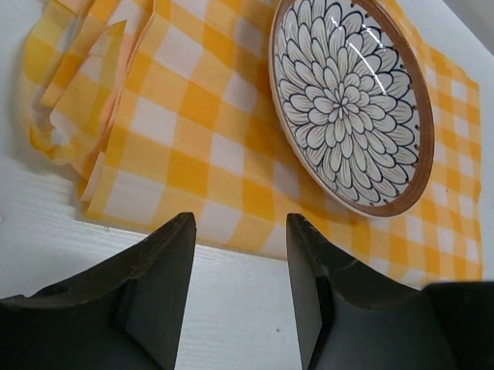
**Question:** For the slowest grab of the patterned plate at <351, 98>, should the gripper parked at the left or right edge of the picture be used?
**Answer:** Left.

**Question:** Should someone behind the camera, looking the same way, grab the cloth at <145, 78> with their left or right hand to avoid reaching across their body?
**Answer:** Left.

